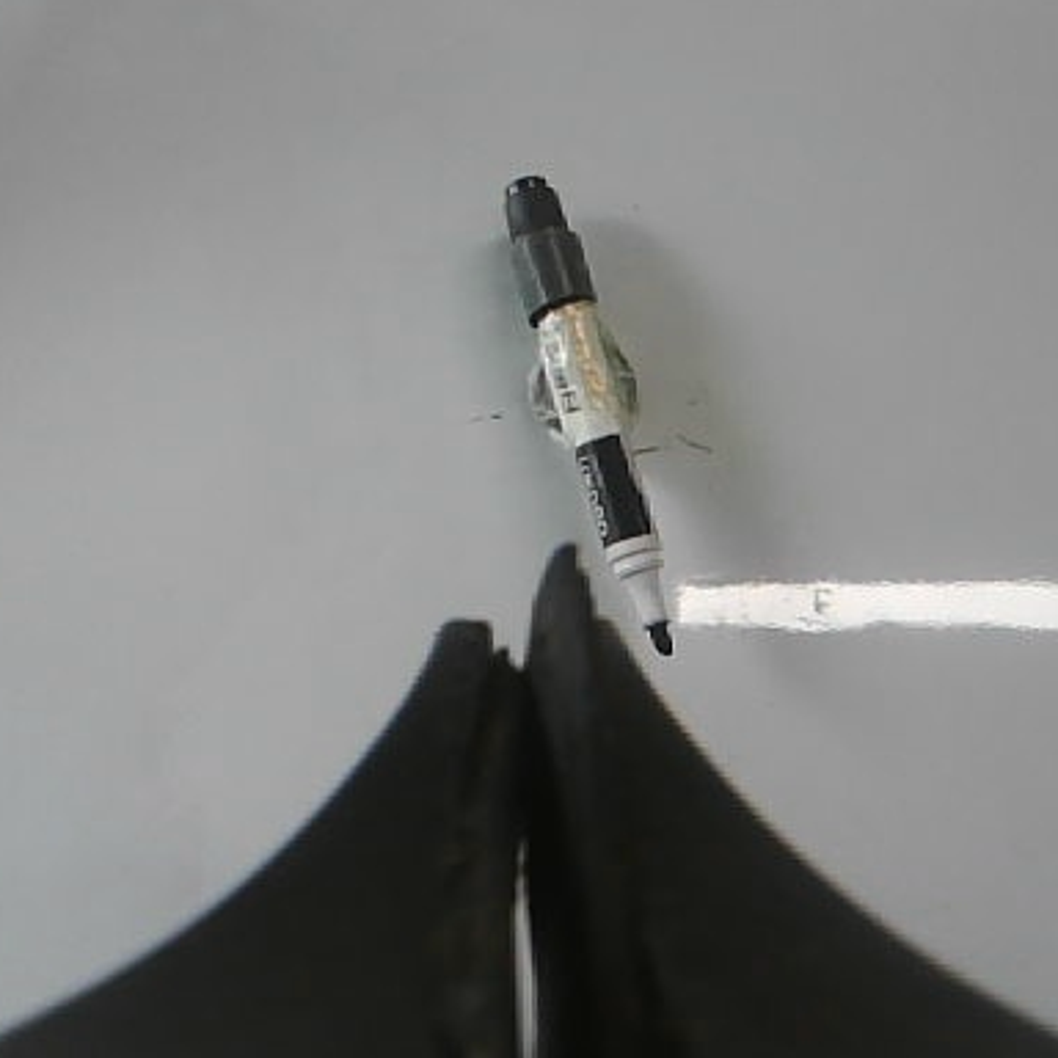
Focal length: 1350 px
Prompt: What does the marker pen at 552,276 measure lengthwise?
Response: 0.134 m.

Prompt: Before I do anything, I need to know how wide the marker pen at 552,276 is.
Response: 0.018 m.

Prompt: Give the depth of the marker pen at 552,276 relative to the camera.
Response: 0.365 m.

